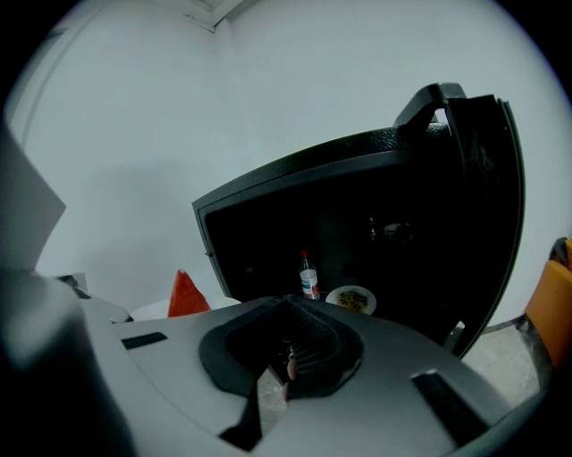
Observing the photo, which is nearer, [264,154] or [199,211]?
[199,211]

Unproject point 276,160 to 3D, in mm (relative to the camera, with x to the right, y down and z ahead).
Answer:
(-11, -73, 133)

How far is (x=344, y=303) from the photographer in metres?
0.35

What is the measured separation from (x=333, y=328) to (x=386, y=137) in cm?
14.1

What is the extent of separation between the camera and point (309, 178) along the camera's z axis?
12.2 centimetres

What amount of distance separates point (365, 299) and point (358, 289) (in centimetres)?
4.9

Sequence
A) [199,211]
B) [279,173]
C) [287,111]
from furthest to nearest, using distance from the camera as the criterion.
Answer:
[287,111]
[199,211]
[279,173]

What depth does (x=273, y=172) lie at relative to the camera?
138 mm

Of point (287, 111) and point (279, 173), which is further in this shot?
point (287, 111)

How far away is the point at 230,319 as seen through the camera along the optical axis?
6.6 cm

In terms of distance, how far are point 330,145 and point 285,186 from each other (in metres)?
0.06

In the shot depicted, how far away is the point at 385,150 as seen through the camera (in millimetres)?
86

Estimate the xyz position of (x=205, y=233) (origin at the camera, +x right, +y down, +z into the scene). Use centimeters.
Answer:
(-16.3, 0.8, 24.4)

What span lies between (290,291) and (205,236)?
386 mm

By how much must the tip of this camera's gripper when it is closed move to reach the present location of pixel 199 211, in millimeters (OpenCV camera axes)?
(-161, -88, 125)

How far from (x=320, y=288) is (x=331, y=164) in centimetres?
52.2

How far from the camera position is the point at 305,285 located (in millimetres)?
483

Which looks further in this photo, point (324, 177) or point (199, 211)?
point (199, 211)

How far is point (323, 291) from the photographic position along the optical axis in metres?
0.52

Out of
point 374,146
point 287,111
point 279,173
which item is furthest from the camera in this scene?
point 287,111

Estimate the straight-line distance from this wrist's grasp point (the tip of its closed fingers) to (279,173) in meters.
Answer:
0.12

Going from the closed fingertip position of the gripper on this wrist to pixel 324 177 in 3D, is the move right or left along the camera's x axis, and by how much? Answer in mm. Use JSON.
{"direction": "right", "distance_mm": 41}

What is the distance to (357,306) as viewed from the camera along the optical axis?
0.33 m

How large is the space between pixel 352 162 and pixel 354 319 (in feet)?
0.38

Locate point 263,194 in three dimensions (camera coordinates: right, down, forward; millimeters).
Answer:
(-28, -41, 152)

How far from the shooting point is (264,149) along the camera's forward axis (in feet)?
1.82
